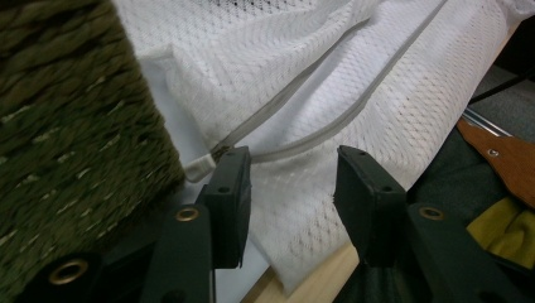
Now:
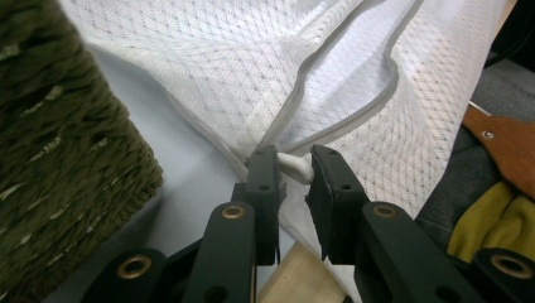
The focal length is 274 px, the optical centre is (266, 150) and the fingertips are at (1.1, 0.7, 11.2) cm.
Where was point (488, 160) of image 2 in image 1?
[494, 177]
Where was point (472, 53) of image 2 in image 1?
[461, 89]
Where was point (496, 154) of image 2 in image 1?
[501, 171]
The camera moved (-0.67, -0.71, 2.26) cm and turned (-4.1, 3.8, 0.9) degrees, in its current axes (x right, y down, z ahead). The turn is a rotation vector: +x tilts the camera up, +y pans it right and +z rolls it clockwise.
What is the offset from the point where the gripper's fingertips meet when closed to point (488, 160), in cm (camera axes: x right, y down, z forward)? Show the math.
Match in image 1: (494, 177)
Lens distortion: small
Without the rotation = (494, 177) rotated by (4.1, -3.8, -0.9) degrees = (464, 153)
Parallax in x = 464 - 488 = -24 px
Pixels from centre = 464 - 266 = 198 px
Depth = (focal length * move right - pixels from centre * move ahead) / parallax = (274 * (-0.67) - 198 * 2.26) / (-24) = (-183.58 - 447.48) / (-24) = -631.06 / (-24) = 26.3 cm
Right of the camera: about 21.7 cm
Down from the camera: about 1.0 cm
From the fingertips = (right, down, depth) - fingertips = (21.7, 1.0, 26.3) - (1.1, 0.7, 11.2) = (20.6, 0.3, 15.1) cm
Between the fingers? no
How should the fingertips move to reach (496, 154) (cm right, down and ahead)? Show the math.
Match in image 1: (501, 171)
Lens distortion: small
Without the rotation = (501, 171) rotated by (4.1, -3.8, -0.9) degrees = (471, 147)
Parallax in x = 471 - 496 = -25 px
Pixels from centre = 471 - 266 = 205 px
Depth = (focal length * move right - pixels from centre * move ahead) / parallax = (274 * (-0.67) - 205 * 2.26) / (-25) = (-183.58 - 463.3) / (-25) = -646.88 / (-25) = 25.9 cm
Right of the camera: about 22.0 cm
Down from the camera: about 0.4 cm
From the fingertips = (right, down, depth) - fingertips = (22.0, 0.4, 25.9) - (1.1, 0.7, 11.2) = (20.9, -0.3, 14.7) cm
Between the fingers? no
